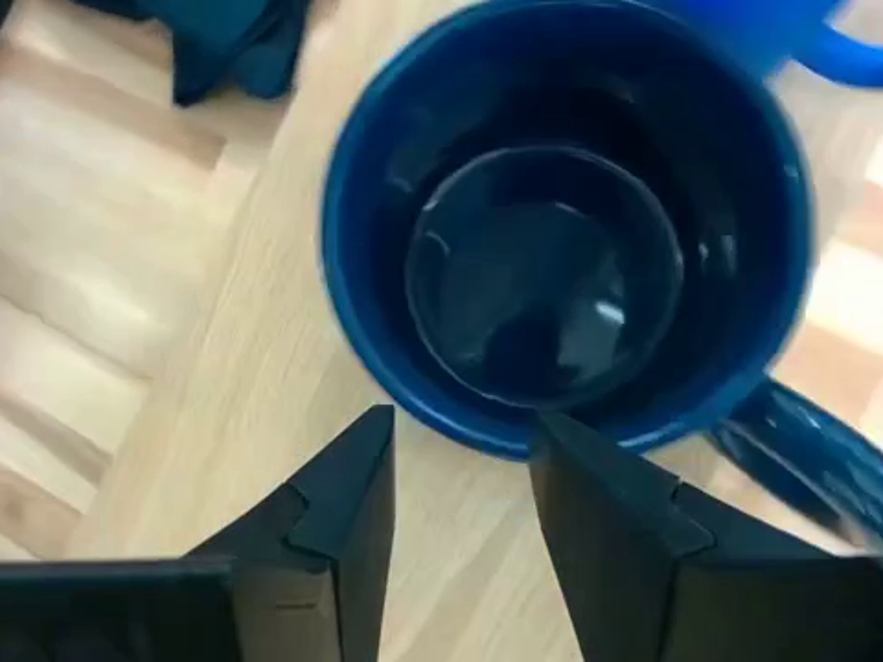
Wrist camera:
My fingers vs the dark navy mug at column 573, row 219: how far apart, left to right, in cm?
Approximately 3.9 centimeters to the right.
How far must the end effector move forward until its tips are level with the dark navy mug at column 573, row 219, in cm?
I'd say 10.1 centimeters.
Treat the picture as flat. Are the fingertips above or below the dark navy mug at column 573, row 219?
The fingertips appear below the dark navy mug at column 573, row 219 in the picture.
